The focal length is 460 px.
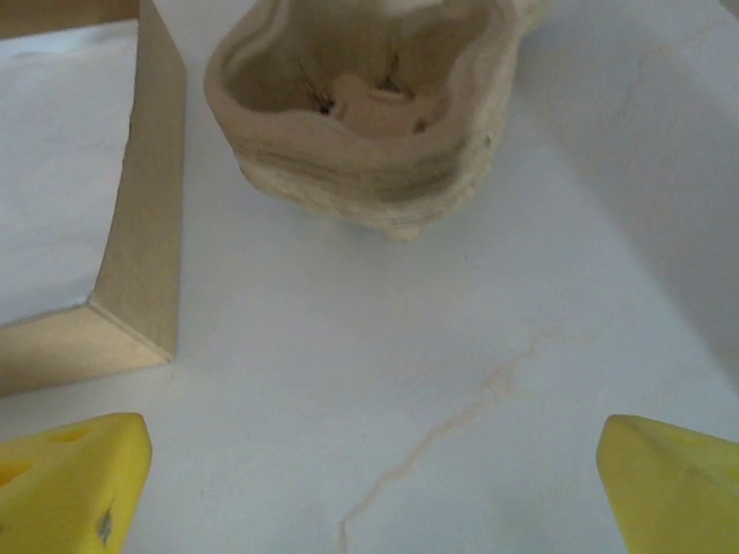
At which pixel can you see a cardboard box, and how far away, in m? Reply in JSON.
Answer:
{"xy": [146, 219], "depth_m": 0.190}

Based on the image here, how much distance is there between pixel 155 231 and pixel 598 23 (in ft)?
0.921

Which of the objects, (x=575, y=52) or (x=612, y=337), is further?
(x=575, y=52)

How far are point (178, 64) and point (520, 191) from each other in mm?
212

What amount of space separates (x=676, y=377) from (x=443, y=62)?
5.95 inches

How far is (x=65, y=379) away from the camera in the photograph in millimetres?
183

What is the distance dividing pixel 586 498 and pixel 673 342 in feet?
0.231

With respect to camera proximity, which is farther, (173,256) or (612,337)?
(173,256)

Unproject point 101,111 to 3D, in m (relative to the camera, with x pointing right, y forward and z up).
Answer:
(-0.139, 0.234, 0.086)

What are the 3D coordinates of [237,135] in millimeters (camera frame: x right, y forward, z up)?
(-44, 152, 48)

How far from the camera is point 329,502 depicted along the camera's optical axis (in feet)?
0.520

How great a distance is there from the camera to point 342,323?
0.630 ft

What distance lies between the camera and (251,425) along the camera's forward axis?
175 millimetres

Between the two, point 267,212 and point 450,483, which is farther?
point 267,212

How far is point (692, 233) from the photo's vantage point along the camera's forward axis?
196 millimetres

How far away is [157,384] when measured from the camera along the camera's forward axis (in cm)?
18.6

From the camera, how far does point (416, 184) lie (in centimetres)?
14.7

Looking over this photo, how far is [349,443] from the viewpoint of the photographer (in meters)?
0.168

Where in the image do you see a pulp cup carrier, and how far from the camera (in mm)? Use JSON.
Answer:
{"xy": [370, 104], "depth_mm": 192}
